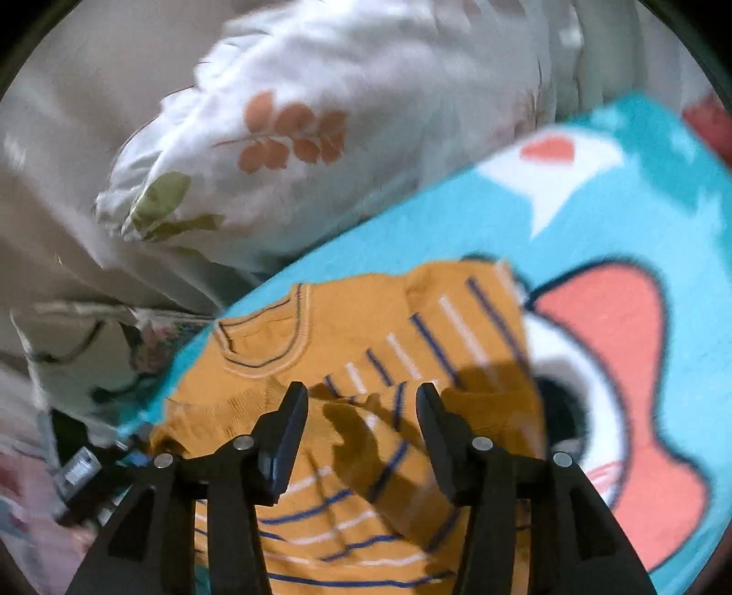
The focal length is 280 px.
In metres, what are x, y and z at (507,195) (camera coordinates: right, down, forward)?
(0.118, -0.097, 0.191)

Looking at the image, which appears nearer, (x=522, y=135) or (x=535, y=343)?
(x=535, y=343)

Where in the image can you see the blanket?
(631,192)

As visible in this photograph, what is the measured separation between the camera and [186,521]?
0.163ft

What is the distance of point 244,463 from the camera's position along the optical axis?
6.7cm

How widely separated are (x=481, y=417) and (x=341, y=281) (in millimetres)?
141

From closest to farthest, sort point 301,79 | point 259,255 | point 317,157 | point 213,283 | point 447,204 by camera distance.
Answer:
point 301,79, point 317,157, point 447,204, point 259,255, point 213,283

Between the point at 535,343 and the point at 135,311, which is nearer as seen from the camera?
the point at 535,343

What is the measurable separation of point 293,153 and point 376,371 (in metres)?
0.162

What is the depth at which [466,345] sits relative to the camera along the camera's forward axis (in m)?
0.161

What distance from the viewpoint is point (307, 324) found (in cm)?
22.8

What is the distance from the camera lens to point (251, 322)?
0.888ft

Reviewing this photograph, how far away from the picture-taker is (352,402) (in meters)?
0.185

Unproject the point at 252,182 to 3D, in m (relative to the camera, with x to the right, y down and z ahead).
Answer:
(-0.081, -0.099, 0.182)

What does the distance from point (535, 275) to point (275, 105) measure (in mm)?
203

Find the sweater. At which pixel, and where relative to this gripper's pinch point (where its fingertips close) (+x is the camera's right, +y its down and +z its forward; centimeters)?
[347,320], offset (-1.1, -3.2, 7.8)

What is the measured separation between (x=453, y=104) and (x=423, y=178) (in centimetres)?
7.7

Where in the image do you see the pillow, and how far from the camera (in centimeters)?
(320, 137), 16.3 centimeters

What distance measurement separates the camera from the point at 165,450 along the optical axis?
21.4 cm

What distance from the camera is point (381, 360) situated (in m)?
0.185
